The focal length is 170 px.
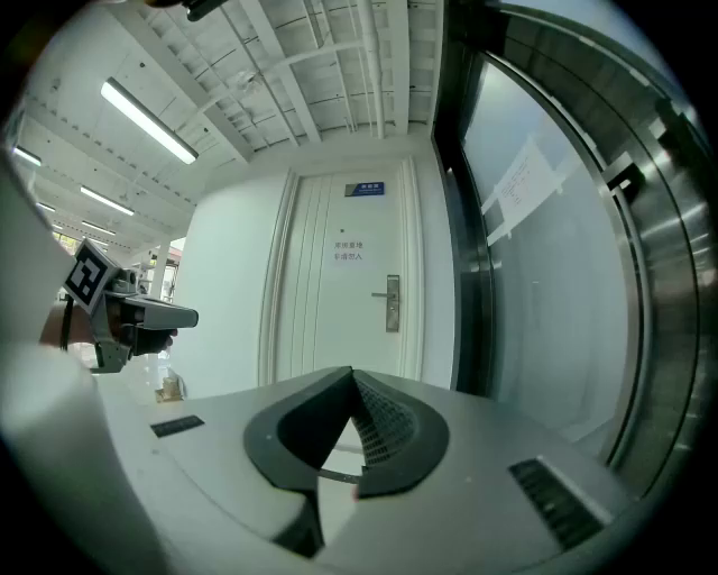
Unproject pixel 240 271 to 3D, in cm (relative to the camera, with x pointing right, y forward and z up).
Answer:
(-89.2, 113.2, 10.3)

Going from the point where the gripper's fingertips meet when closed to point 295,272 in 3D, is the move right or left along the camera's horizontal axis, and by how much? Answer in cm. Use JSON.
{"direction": "left", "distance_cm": 42.4}

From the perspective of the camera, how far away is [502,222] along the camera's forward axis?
2.217 ft

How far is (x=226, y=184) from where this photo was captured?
1.406 meters

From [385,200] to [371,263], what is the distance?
1.678 feet

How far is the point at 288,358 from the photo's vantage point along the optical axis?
1001 millimetres

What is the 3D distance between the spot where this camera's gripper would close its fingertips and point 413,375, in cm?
94.1

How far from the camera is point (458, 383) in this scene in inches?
30.71

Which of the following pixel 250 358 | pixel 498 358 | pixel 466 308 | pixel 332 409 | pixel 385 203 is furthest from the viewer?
pixel 385 203

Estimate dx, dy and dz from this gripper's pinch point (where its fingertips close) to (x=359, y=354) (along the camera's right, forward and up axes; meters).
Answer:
(0.015, 0.859, -0.361)

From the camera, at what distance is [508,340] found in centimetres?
60.4

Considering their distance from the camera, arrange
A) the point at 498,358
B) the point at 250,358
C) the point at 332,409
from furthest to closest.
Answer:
the point at 250,358
the point at 498,358
the point at 332,409

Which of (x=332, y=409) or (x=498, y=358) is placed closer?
(x=332, y=409)

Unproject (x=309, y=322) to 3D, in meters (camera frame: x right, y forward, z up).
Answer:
(-0.313, 1.039, -0.242)

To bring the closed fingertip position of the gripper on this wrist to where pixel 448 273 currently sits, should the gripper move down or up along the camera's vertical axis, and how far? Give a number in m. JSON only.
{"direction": "up", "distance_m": 0.124}

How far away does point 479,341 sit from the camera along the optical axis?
805mm

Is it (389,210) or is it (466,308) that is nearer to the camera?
(466,308)

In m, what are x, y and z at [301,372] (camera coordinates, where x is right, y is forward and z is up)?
(-0.362, 0.975, -0.555)

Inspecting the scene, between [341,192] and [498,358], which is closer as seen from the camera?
[498,358]

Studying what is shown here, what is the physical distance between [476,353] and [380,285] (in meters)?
0.686

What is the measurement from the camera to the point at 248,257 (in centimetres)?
114.9

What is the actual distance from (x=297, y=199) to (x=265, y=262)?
1.917ft

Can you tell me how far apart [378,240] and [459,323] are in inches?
28.29

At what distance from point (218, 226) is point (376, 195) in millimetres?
1457

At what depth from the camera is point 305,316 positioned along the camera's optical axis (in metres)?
1.050

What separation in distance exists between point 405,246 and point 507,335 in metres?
0.755

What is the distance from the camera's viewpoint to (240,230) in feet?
3.996
